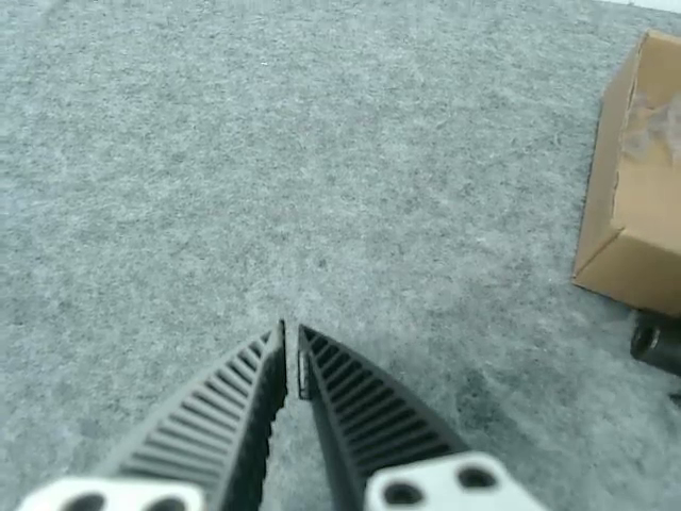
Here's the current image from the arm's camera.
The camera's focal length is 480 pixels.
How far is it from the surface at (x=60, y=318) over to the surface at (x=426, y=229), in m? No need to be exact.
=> I'd say 0.17 meters.
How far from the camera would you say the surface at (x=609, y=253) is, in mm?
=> Roughly 206 millimeters from the viewpoint.
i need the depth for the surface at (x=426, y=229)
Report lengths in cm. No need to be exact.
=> Depth: 24 centimeters.
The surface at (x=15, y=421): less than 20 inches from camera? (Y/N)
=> Y
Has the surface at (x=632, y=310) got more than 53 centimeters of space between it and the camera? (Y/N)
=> N
